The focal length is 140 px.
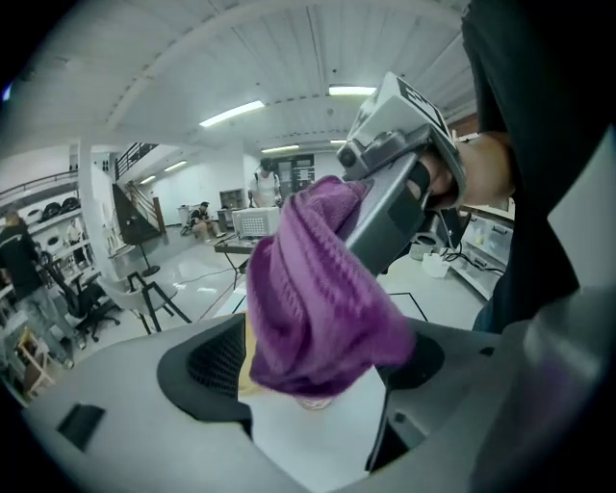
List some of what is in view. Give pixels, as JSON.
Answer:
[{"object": "cloth", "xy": [317, 298]}, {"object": "cup", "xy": [315, 403]}]

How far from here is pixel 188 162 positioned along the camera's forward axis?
3.865m

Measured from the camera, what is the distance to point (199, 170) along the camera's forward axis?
158.09 inches

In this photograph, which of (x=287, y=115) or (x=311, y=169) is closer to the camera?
(x=287, y=115)

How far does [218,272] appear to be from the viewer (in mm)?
2151

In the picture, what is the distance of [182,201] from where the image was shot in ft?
14.535

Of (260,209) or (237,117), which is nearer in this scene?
(260,209)

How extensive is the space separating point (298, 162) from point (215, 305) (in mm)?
5625

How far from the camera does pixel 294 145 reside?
4208mm

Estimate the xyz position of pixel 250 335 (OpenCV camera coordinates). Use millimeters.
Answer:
(-140, 218, 304)

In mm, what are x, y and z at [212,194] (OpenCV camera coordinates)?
(-3333, -1776, 4328)

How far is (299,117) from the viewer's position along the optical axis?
120.57 inches

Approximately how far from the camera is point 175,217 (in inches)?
183.32

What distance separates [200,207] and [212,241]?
3.665 ft

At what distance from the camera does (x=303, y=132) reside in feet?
13.322

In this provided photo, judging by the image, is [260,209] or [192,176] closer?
[260,209]

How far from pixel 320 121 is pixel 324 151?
181.8 centimetres

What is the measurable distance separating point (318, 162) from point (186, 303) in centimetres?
591.0
